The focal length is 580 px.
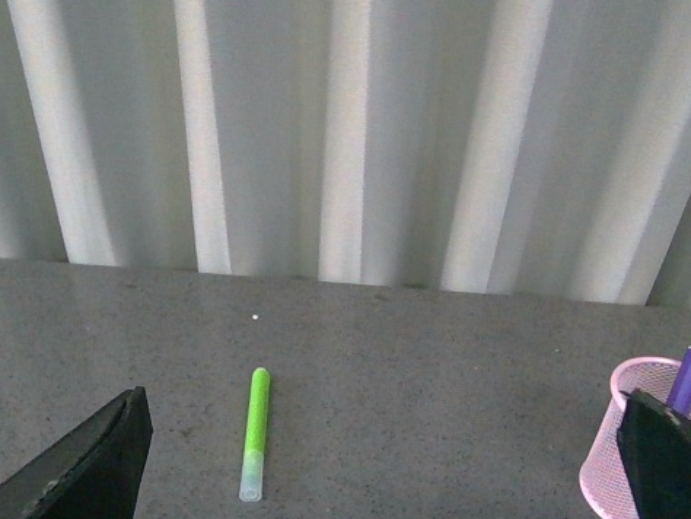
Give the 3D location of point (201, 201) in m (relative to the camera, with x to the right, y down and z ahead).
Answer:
(-0.157, -0.063, 0.636)

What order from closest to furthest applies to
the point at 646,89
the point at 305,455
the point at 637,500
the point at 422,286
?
the point at 637,500 → the point at 305,455 → the point at 646,89 → the point at 422,286

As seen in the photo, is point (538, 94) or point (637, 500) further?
point (538, 94)

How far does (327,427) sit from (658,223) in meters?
0.427

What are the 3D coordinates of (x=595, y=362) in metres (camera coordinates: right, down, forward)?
(0.249, 0.103, 0.582)

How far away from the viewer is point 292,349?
56.6 cm

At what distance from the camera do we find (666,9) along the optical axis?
552mm

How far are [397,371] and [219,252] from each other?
25.7 cm

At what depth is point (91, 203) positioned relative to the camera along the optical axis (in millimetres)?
640

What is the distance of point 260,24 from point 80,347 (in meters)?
0.353

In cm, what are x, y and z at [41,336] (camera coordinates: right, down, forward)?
(-30.1, 7.6, 56.0)

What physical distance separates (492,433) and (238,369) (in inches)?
9.11

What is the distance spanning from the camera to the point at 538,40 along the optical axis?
0.534 meters

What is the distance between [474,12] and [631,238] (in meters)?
0.296

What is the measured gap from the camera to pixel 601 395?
0.536m

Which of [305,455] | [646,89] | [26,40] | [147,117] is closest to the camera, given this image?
[305,455]

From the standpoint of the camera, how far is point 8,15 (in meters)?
0.575

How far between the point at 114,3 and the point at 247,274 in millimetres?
313

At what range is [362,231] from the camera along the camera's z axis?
639 millimetres

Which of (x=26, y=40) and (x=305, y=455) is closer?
(x=305, y=455)

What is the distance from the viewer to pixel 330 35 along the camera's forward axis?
564 mm

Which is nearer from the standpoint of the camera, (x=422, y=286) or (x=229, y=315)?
(x=229, y=315)

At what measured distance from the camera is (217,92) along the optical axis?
56.3 cm
